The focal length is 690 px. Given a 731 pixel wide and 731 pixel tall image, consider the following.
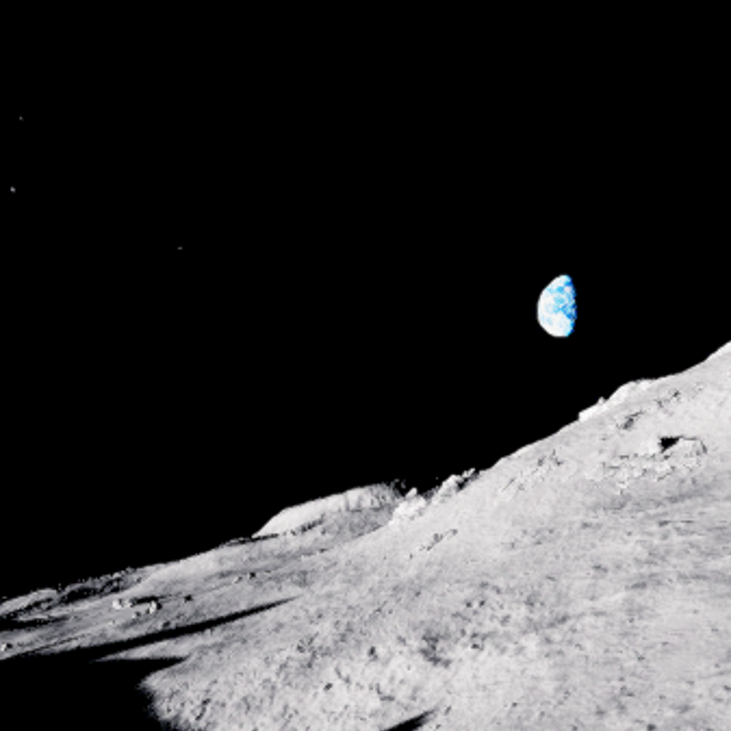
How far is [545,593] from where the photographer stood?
30195 millimetres

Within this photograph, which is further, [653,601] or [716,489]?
[716,489]

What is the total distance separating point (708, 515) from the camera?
31.6m

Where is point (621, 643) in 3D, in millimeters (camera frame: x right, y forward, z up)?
(7538, 19181, -8245)

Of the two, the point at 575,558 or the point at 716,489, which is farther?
the point at 716,489

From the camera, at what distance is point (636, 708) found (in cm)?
1272

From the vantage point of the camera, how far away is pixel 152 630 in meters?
69.9

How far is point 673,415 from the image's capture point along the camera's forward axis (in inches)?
2295

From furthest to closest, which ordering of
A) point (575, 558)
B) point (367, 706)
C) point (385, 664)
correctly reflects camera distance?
point (575, 558), point (385, 664), point (367, 706)

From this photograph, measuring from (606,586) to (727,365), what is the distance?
42.9 metres

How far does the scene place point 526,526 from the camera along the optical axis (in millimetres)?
52493

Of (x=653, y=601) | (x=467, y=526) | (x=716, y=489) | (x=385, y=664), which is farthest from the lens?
(x=467, y=526)

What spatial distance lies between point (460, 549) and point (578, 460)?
13.7m

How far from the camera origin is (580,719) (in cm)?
1383

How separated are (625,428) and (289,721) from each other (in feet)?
147

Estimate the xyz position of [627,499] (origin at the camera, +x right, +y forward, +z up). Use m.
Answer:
(18.04, 46.16, -9.51)

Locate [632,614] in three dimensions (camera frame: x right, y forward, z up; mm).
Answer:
(8754, 21495, -8270)

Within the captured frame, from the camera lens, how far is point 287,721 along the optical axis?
90.4ft

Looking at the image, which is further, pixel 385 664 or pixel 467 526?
pixel 467 526

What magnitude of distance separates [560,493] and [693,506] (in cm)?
2001

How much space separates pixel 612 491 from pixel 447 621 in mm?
22695

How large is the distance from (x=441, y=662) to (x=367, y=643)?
353 inches

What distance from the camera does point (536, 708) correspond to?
1650 cm
